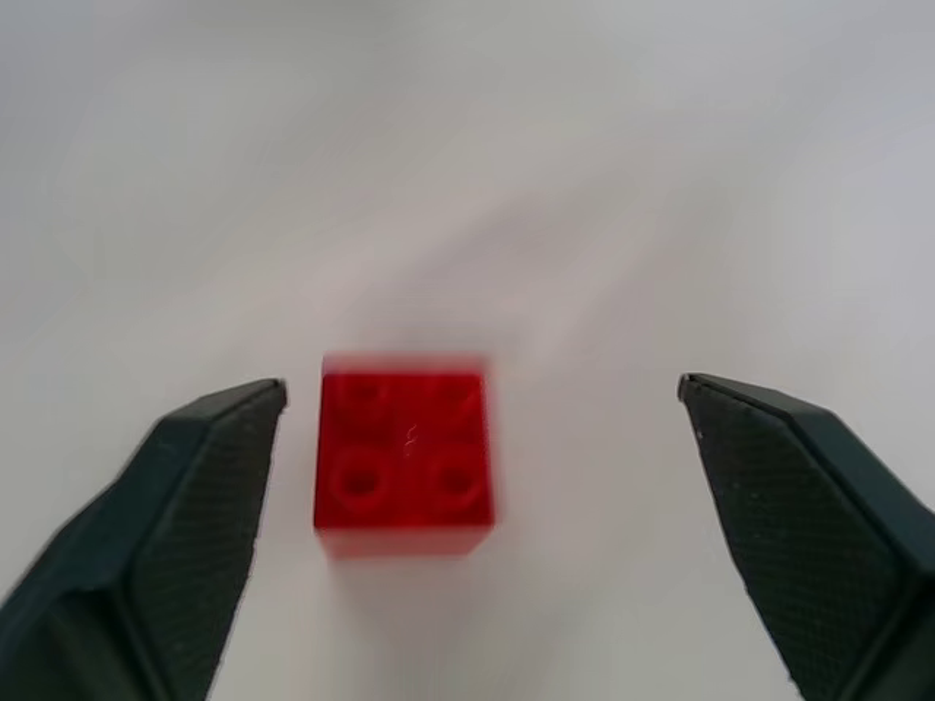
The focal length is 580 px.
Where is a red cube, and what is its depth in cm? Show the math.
Pixel: (405, 460)
Edge pixels: (317, 457), (490, 457)
Size in the image = 490 − 317 = 173 px
Physical size ≈ 3.1 cm
Depth = focal length × physical size ÷ size in the image = 580 × 3.1 ÷ 173 = 10.4 cm
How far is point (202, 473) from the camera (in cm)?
6.8
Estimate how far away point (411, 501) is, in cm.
10.1
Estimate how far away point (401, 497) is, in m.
0.101
